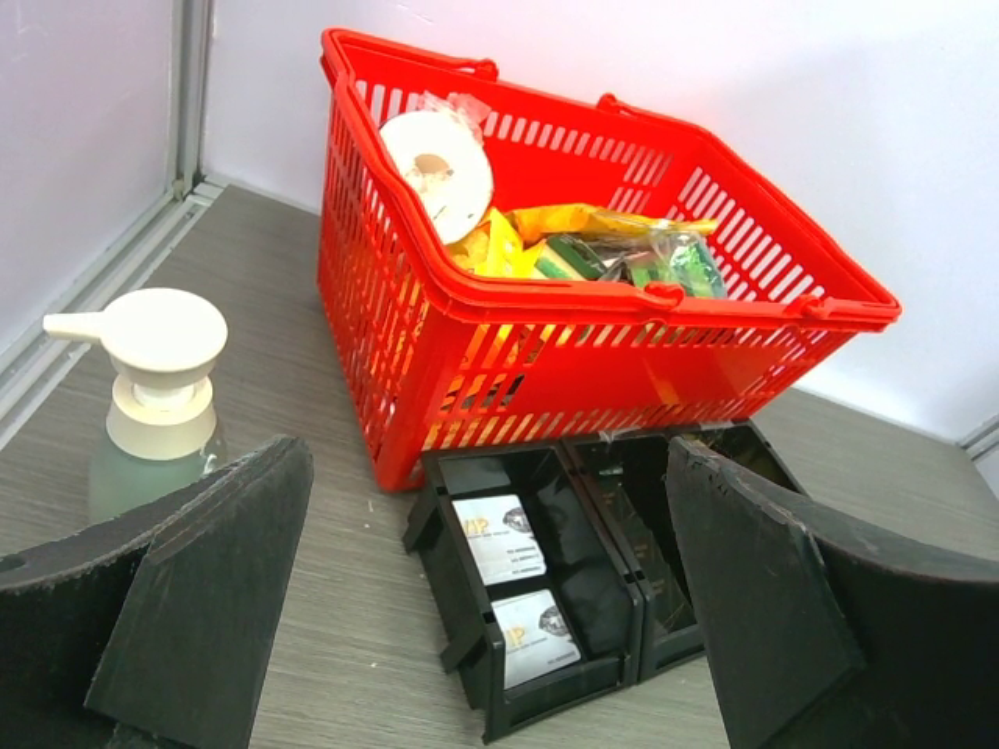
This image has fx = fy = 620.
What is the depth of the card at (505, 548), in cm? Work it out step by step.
True size ≈ 6.7 cm
Edges: (485, 498), (517, 578)
Size in pixels = √((517 - 485)² + (578 - 498)²) = 86 px
Distance = focal length × true size / size in pixels = 620 × 6.7 / 86 = 48.3 cm
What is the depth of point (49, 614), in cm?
6.2
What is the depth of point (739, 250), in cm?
64.3
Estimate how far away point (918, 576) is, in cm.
6.2
